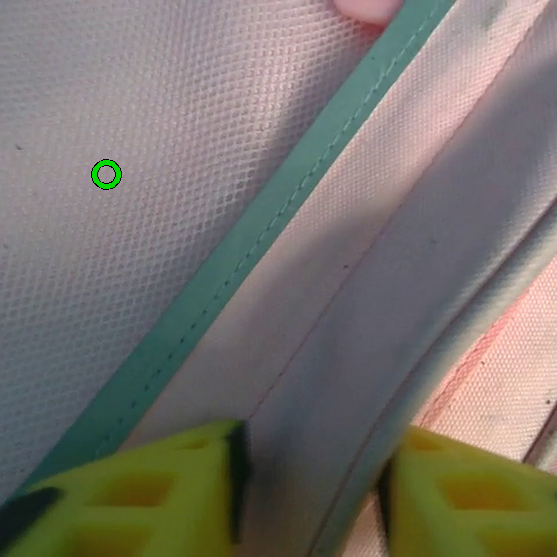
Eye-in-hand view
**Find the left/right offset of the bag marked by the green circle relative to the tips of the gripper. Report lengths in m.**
Left 0.040 m

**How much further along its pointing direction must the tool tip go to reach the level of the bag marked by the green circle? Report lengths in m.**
Roughly 0.019 m

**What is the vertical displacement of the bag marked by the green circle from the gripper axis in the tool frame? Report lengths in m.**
Up 0.051 m

